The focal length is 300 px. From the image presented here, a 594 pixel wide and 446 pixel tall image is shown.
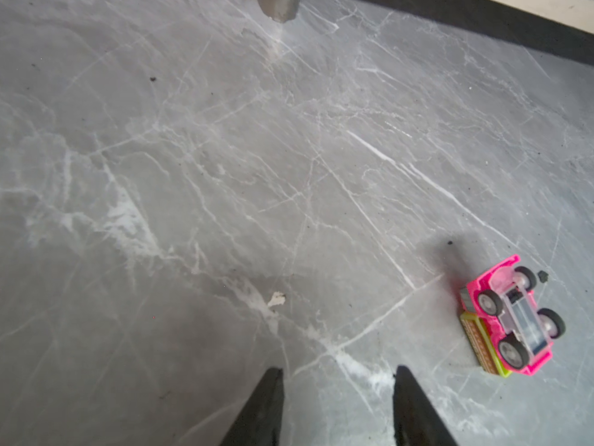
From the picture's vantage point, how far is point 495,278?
13.1cm

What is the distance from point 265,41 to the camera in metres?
0.167

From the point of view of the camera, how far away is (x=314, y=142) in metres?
0.159

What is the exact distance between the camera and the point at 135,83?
148 mm

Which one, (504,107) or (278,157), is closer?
(278,157)

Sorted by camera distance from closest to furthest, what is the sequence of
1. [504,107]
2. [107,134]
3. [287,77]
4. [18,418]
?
[18,418], [107,134], [287,77], [504,107]

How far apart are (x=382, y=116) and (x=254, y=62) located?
77mm

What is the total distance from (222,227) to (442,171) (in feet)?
0.421

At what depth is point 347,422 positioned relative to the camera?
133mm

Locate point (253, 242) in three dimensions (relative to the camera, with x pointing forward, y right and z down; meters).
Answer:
(0.143, -0.019, 0.008)

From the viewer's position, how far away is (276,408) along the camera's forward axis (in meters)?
0.088

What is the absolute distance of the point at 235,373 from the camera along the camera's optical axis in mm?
130

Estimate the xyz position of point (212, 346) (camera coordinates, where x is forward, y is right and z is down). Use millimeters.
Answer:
(131, -33, 47)

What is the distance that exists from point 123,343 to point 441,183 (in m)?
0.170

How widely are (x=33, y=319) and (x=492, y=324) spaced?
183mm

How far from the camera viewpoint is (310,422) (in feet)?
0.429

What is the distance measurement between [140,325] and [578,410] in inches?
9.10

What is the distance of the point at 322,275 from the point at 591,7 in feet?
0.656

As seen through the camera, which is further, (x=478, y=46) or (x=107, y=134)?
(x=478, y=46)

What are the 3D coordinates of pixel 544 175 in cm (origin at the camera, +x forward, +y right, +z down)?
(19.0, 17.5, -3.1)

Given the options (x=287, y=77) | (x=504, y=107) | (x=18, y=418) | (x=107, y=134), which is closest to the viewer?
(x=18, y=418)

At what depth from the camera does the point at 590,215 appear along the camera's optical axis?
0.190m
